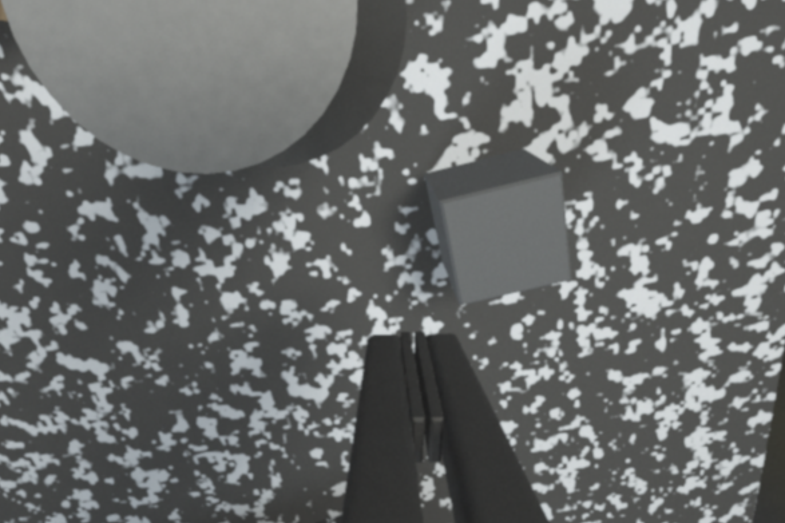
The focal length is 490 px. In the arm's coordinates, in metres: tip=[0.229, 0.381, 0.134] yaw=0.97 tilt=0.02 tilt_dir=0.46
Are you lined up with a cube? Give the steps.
Cube: at (500, 225)
Where the gripper would land: (388, 227)
Offset right in the image: about 0.030 m
Offset up in the image: about 0.013 m
Image right, in the arm's axes = (cos(yaw), sin(yaw)) = (cos(0.97), sin(0.97)) = (0.565, 0.825)
Image up, in the arm's axes = (-sin(yaw), cos(yaw)) = (-0.825, 0.565)
Move = offset right * image right + offset up * image up = 0.030 * (0.565, 0.825) + 0.013 * (-0.825, 0.565) = (0.006, 0.032) m
Goal = tip + move = (0.229, 0.381) + (0.006, 0.032) = (0.235, 0.413) m
Distance to move = sqrt(0.006^2 + 0.032^2) = 0.033 m
Lined up (within 0.02 m)? 0.033 >= 0.02, so no
